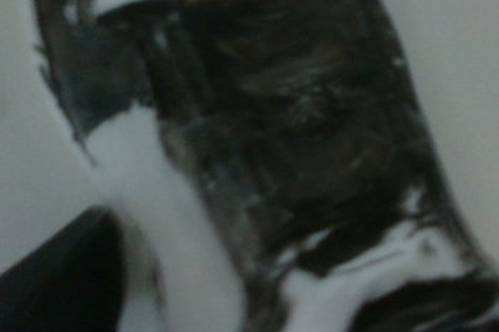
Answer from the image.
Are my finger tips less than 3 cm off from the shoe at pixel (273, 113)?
no
